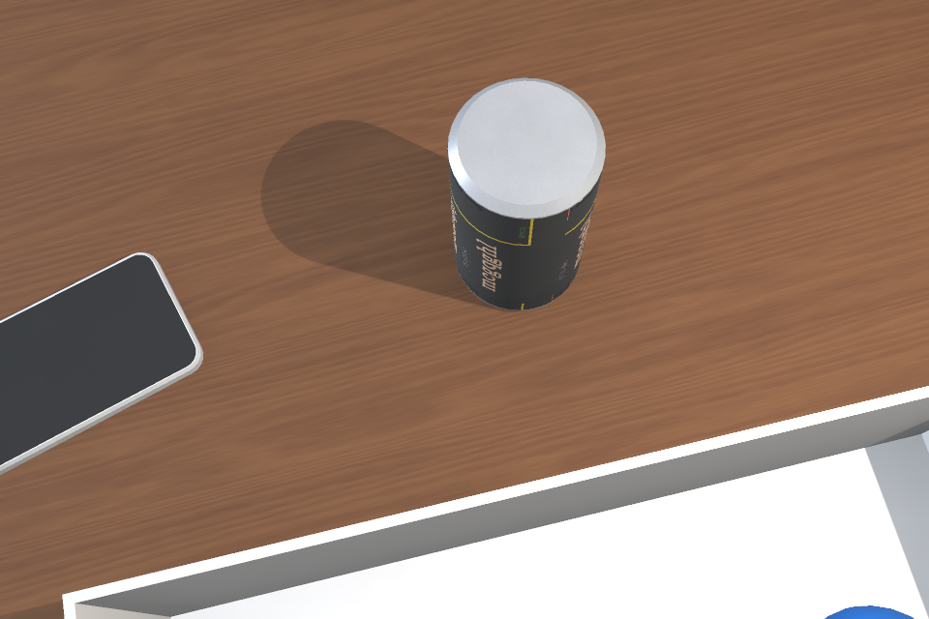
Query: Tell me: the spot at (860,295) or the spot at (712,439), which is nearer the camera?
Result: Looks like the spot at (712,439).
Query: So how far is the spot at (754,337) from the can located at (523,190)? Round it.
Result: Roughly 17cm.
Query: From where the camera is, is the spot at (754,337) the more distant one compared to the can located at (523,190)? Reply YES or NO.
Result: YES.
